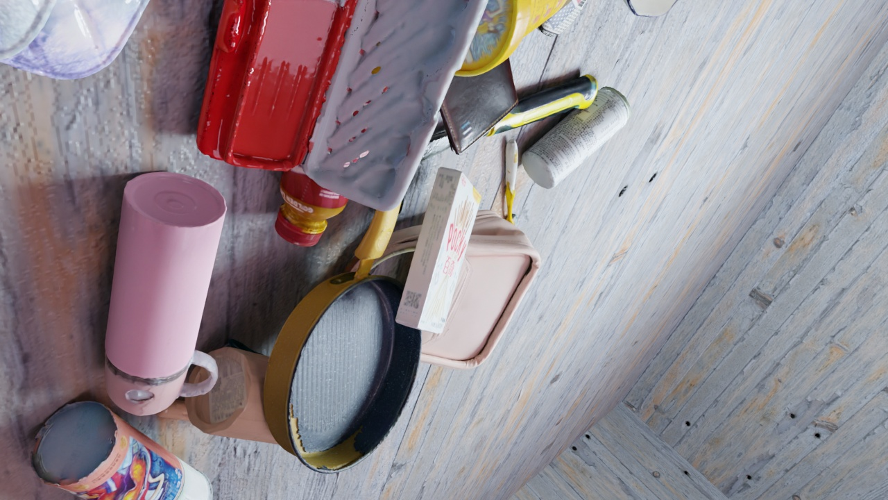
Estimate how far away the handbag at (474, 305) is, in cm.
74.9
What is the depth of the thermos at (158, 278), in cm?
48.1
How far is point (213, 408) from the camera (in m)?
0.583
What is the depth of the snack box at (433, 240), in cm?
64.0
